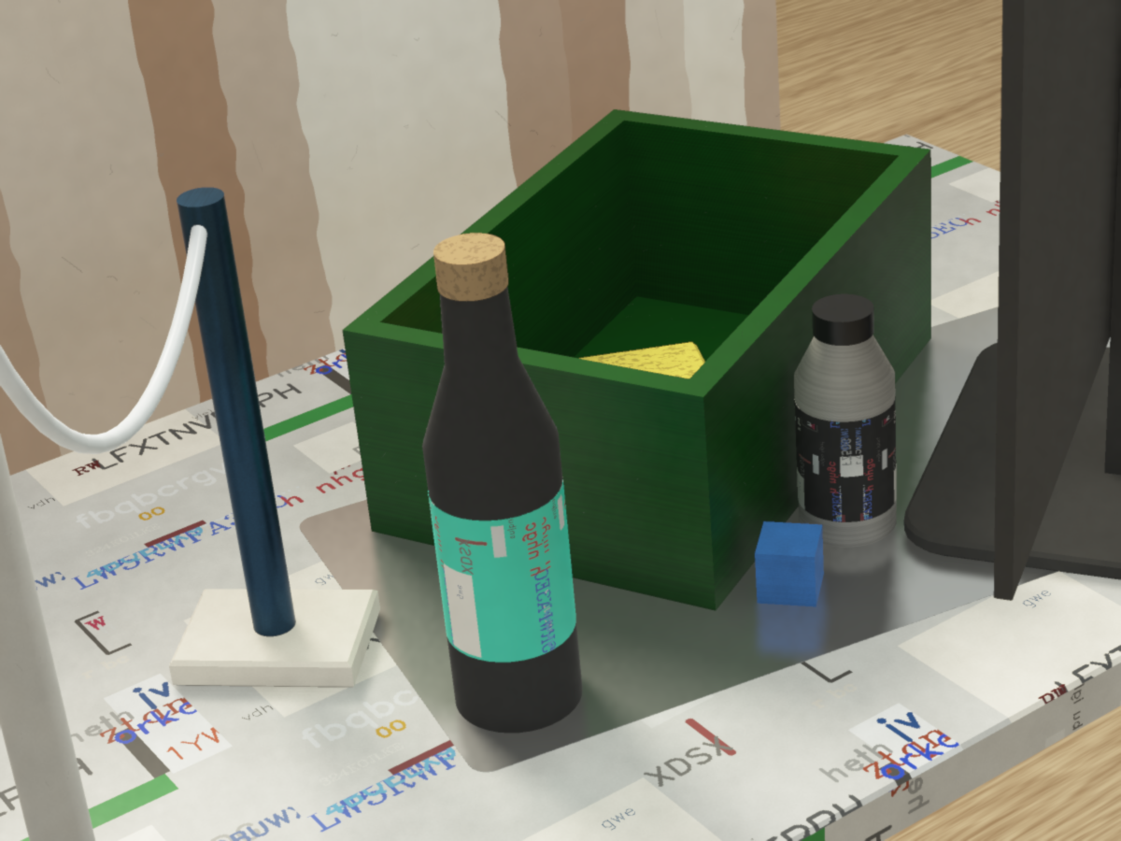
Input: Say the depth of pixel (903, 391).
Output: About 1289 mm.
Input: Which one is deeper in the image, pixel (172, 331) or pixel (34, 839)?
Output: Pixel (172, 331) is more distant.
Input: So is the bottle near (845, 426) further from the camera than 2000 mm, would you say? Yes or no?
Output: No.
Input: What depth would a depth sensor at the camera report for the block near (789, 563)?
Output: I'd say 1105 mm.
Input: Distance of pixel (179, 711) from the lens?
Output: Depth: 1083 mm.
Input: Estimate the camera's range to pixel (959, 172).
Output: Its depth is about 1542 mm.
Input: how far away is pixel (736, 483) from the camera in this shot
Output: 1113 mm.
Input: So how far away from us is pixel (900, 283) in this picture?
Output: It's about 1275 mm away.
